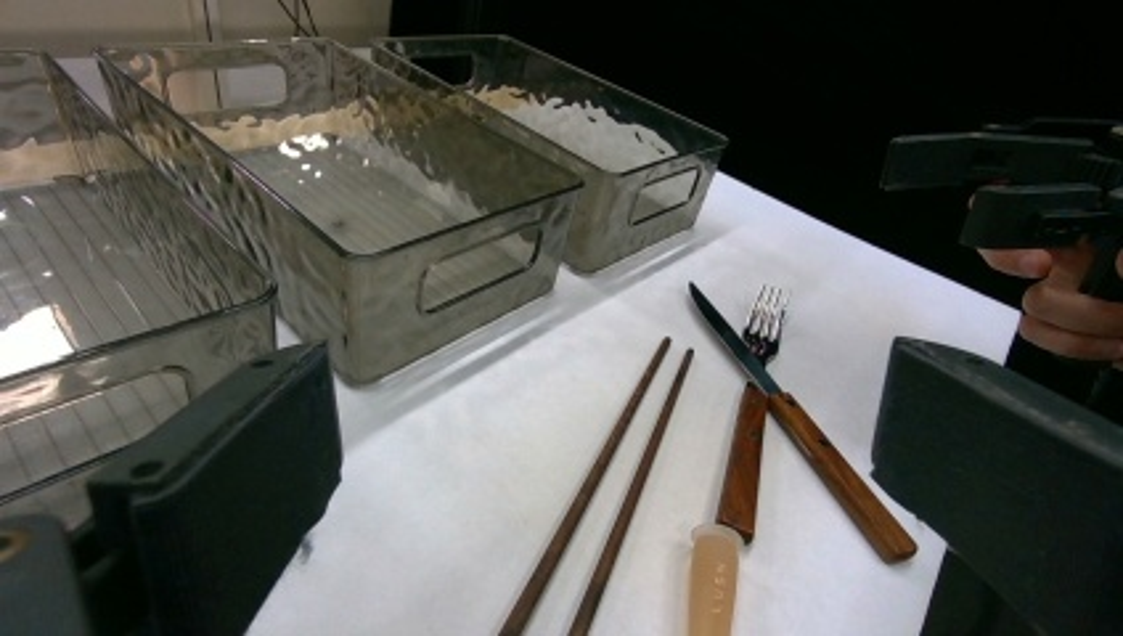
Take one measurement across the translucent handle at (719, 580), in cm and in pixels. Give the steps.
Actual span ≈ 1.6 cm
Edges: (692, 579), (735, 581)
Span in pixels = sqrt((735 - 692)^2 + (581 - 579)^2) = 43 px
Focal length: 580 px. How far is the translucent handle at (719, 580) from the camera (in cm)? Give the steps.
Depth = focal length * actual span / span in pixels = 580 * 1.6 / 43 = 21.6 cm
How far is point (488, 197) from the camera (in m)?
0.385
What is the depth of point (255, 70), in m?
0.406
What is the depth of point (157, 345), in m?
0.176
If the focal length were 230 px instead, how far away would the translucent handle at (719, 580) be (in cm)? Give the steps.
Depth = focal length * actual span / span in pixels = 230 * 1.6 / 43 = 8.6 cm
